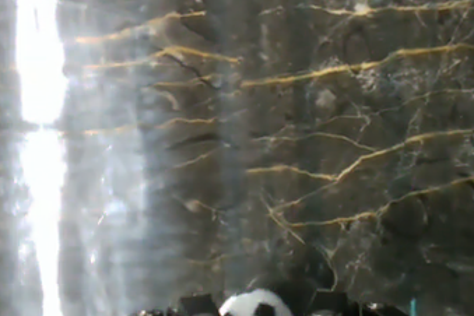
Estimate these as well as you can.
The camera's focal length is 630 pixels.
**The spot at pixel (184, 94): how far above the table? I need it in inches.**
0.0

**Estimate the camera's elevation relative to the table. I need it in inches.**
11.1

